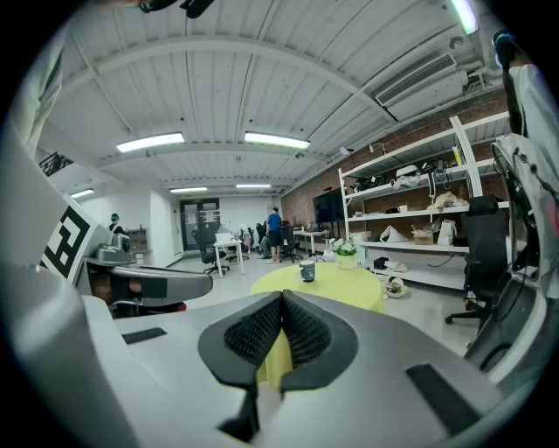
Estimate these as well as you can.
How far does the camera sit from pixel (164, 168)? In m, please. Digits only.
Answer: 3.08
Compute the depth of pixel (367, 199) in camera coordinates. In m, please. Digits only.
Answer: 2.67
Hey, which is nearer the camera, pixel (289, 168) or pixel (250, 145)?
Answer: pixel (250, 145)
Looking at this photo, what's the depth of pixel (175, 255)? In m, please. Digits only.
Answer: 4.58
